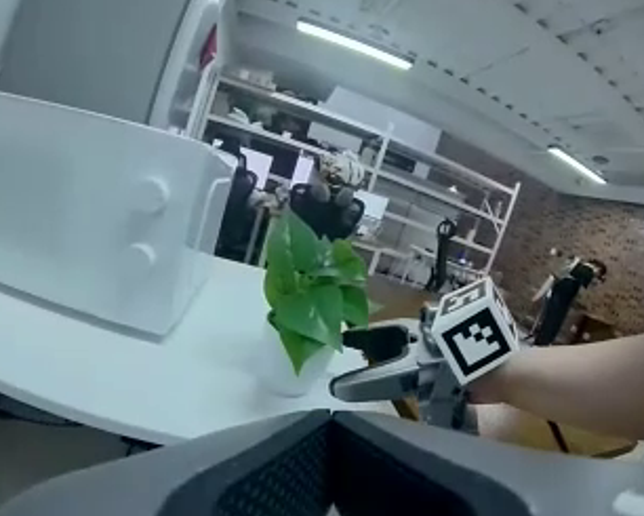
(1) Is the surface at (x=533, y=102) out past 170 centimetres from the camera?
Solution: yes
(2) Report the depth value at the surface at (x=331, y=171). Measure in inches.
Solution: approximately 75.9 inches
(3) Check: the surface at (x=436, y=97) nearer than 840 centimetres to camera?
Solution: yes
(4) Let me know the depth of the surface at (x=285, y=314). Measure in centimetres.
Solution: approximately 28.7 centimetres
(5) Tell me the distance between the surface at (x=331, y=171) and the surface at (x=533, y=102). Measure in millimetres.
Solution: approximately 3160 millimetres
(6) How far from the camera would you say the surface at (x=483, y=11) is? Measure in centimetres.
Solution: approximately 213.6 centimetres
